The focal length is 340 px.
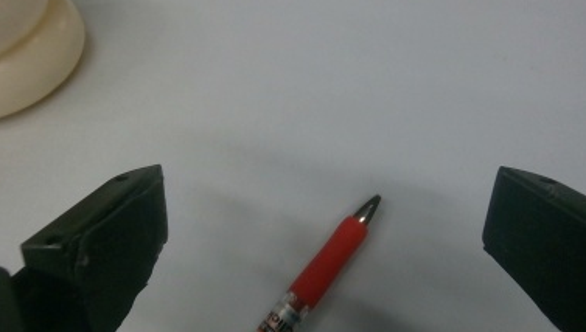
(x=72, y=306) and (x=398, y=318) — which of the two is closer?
(x=72, y=306)

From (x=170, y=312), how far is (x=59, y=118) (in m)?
0.13

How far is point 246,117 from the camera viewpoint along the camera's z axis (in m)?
0.18

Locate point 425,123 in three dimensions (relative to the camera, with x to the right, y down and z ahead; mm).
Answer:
(69, -22, 176)

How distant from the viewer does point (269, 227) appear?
0.15 m

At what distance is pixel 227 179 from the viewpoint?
0.16 meters

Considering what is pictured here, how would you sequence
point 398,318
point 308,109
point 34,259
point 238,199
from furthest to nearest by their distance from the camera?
point 308,109 → point 238,199 → point 398,318 → point 34,259

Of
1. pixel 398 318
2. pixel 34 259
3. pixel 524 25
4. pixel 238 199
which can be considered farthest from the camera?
pixel 524 25

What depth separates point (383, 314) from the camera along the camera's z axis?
13.4cm

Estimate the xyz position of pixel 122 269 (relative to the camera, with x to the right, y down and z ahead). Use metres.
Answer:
(-0.035, 0.021, 0.068)

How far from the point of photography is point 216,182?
16.4 cm

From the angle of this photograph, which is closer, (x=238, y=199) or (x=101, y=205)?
(x=101, y=205)

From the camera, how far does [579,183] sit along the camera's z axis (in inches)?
6.18

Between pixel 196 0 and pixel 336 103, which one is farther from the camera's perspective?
pixel 196 0

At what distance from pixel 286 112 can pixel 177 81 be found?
2.69 inches

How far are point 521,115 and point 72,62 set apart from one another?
0.25m

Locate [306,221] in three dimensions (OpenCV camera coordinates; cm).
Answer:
(0.6, 2.5, 15.3)

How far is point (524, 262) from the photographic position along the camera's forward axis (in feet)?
0.26

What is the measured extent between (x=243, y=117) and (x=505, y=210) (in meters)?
0.13

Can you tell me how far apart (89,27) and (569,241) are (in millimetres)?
270

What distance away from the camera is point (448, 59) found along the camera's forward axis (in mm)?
196

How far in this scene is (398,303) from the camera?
0.14m

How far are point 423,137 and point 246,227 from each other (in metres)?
0.10
